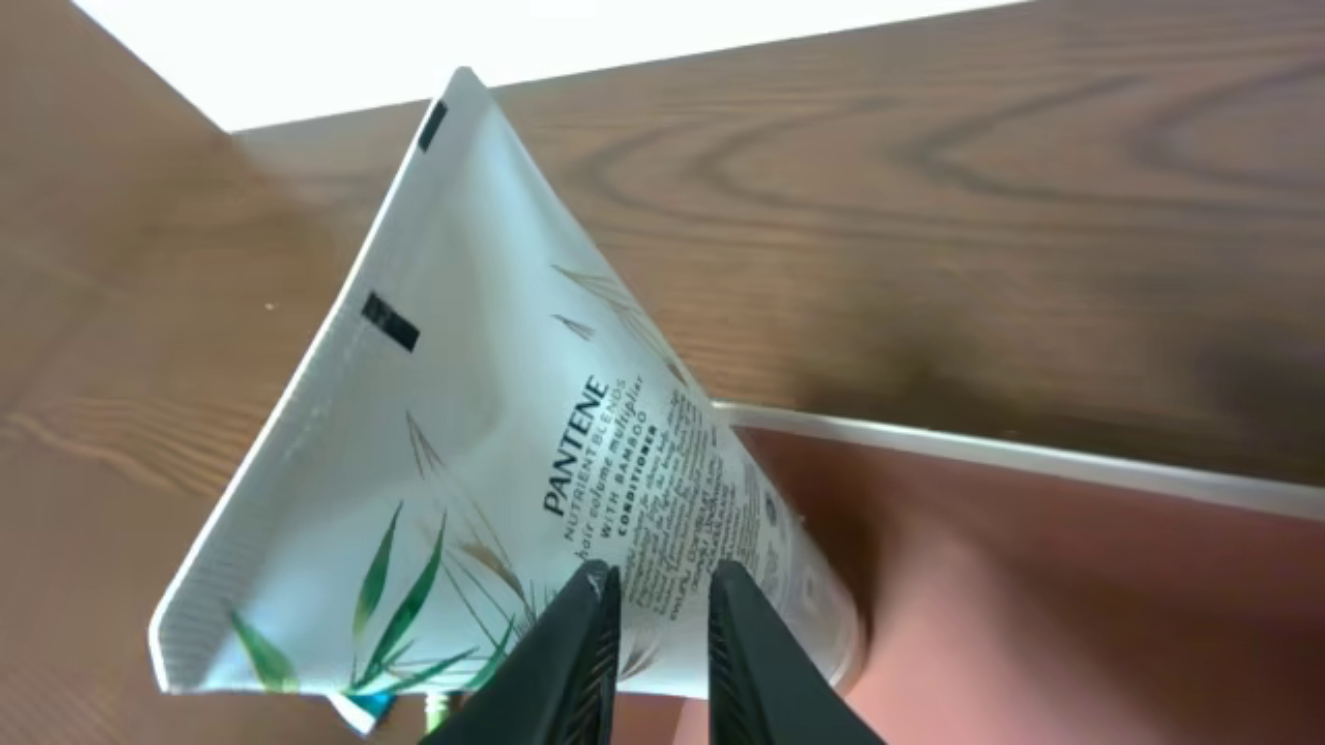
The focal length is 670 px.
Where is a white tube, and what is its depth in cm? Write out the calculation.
Position in the image: (493, 443)
Opposite edges: (217, 688), (674, 356)
Size in pixels = √((674 − 217)² + (688 − 356)²) = 565 px
True size ≈ 8.0 cm
Depth = focal length × true size ÷ size in pixels = 670 × 8.0 ÷ 565 = 9.5 cm
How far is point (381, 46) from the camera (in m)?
0.520
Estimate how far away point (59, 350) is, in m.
0.608
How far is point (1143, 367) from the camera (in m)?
0.233
